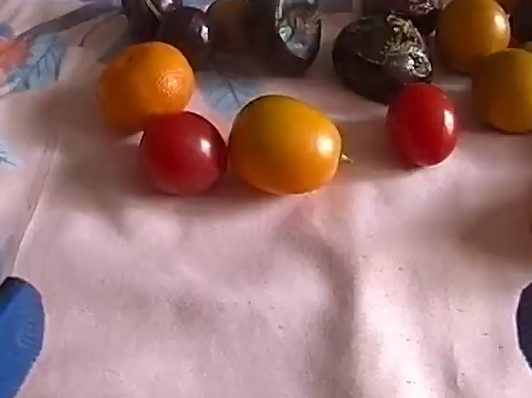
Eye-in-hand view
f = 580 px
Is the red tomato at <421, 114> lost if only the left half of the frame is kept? Yes.
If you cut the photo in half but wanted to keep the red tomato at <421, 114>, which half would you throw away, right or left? Left.
